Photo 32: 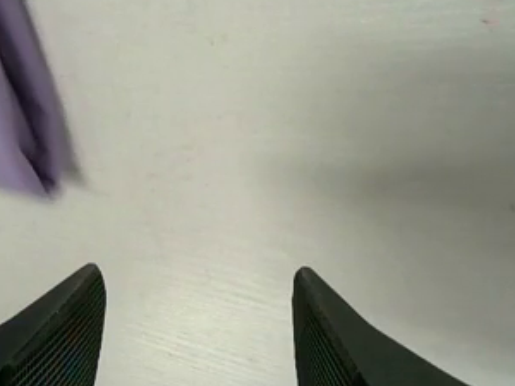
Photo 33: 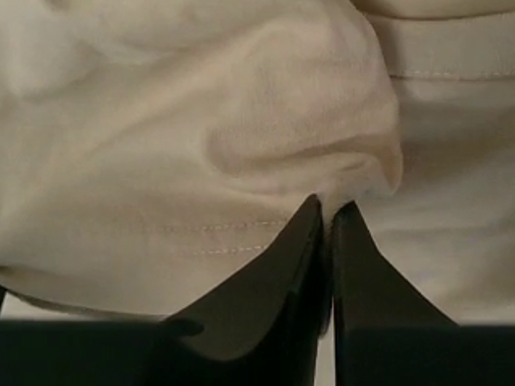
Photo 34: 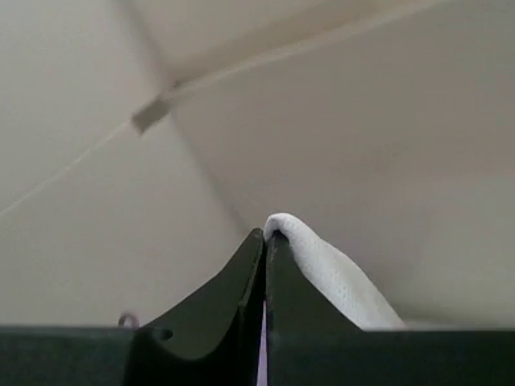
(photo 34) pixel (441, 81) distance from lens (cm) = 57.7
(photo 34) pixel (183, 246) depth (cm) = 99.5
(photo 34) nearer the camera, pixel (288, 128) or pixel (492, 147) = pixel (492, 147)
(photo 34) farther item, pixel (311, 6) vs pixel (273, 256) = pixel (311, 6)
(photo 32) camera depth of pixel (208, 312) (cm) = 28.1
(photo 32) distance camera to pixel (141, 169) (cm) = 25.2
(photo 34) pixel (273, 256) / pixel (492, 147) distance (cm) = 55.7
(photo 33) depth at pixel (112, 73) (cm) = 18.4
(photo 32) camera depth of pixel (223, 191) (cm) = 23.6
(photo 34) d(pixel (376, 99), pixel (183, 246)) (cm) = 50.7
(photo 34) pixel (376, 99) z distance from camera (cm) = 65.2
